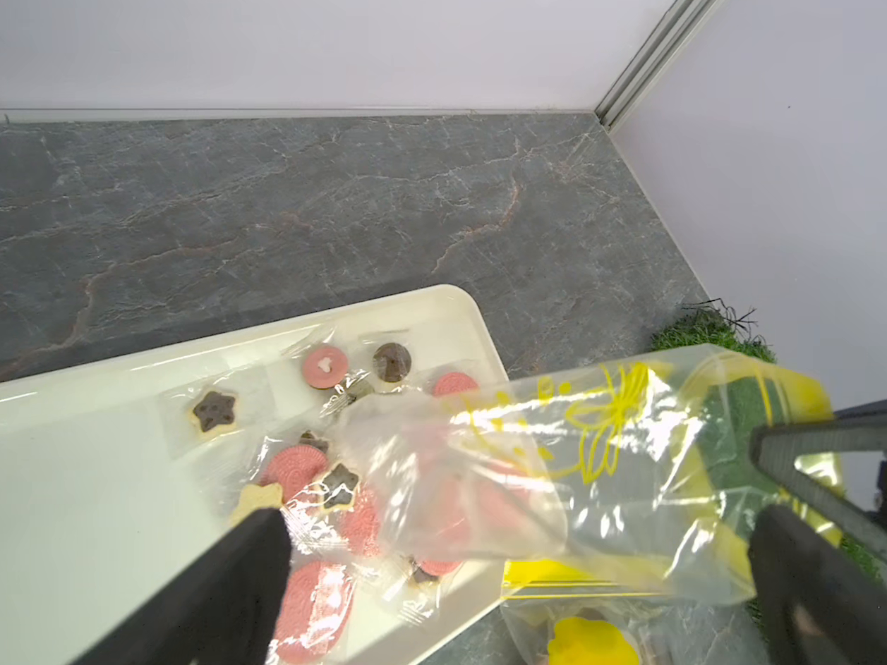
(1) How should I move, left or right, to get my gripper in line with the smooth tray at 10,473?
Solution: left
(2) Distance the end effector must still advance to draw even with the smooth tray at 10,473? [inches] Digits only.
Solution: 4.7
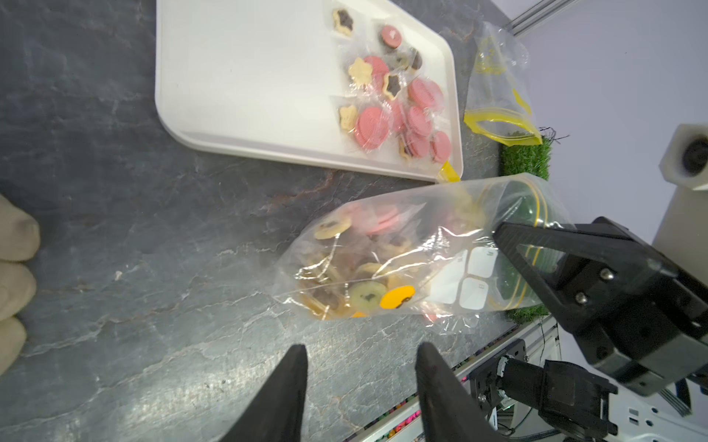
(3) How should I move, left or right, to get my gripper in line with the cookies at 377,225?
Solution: right
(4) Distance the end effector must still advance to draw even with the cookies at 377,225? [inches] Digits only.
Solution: 3.5
